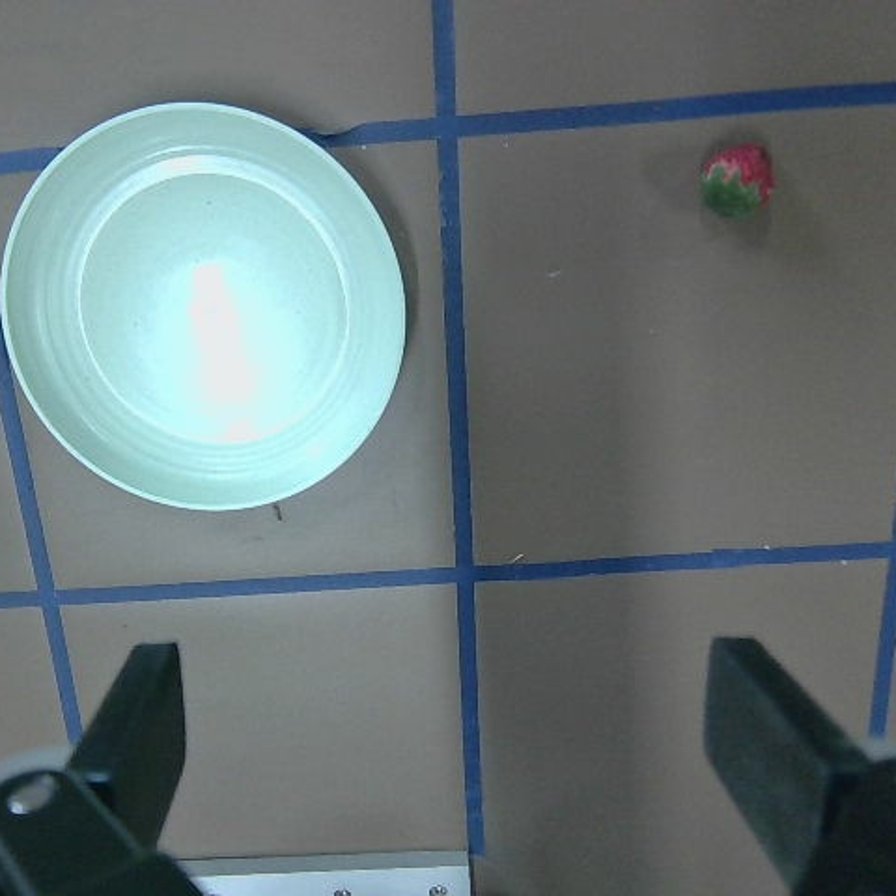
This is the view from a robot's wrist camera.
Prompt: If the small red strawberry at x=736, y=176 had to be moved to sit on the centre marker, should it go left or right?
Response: Left.

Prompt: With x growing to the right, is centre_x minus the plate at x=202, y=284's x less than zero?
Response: No.

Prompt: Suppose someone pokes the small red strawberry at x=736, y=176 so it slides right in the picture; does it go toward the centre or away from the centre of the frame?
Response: Away from the centre.

